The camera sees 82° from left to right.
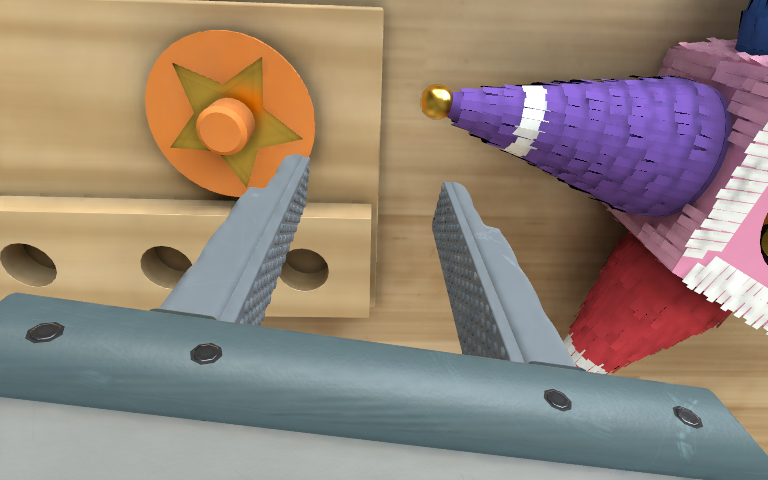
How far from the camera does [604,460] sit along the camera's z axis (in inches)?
2.64

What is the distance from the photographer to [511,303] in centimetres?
12.0

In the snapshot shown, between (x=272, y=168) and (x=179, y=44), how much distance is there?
0.293 feet

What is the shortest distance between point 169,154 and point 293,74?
0.10m

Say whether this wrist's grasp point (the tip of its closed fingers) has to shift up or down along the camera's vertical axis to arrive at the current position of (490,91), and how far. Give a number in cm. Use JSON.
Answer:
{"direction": "up", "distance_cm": 6.0}

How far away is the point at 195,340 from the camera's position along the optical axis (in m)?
0.07

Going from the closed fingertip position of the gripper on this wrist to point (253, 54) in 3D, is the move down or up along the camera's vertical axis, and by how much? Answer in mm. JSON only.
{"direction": "up", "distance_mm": 89}

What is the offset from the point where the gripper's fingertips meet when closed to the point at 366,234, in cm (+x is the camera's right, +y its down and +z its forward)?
(-0.7, 1.8, 11.1)

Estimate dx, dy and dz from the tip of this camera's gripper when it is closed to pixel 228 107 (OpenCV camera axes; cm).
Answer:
(-8.6, -5.6, 5.4)

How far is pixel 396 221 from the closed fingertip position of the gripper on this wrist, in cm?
14.1

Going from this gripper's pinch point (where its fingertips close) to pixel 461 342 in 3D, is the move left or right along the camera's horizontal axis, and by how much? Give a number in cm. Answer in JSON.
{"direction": "right", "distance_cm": 2.9}

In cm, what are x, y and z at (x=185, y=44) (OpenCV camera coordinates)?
(-11.7, -11.5, 26.1)

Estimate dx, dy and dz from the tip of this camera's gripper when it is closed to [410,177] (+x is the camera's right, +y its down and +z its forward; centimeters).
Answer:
(2.5, -2.4, 12.2)

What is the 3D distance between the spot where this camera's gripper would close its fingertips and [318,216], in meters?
0.11

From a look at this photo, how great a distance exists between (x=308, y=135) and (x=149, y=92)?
99 mm

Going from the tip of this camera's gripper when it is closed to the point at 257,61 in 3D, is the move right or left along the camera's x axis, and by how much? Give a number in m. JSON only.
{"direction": "left", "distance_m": 0.071}

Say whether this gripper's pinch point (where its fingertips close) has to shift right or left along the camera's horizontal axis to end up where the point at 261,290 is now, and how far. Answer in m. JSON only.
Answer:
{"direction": "left", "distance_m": 0.029}

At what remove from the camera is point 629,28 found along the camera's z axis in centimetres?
28.1

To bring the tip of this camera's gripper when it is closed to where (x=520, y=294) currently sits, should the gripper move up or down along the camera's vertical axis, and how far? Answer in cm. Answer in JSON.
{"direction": "down", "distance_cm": 3.7}

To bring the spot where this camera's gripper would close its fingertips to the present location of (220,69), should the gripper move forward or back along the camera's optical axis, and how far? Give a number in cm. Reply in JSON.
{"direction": "forward", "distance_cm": 6.2}
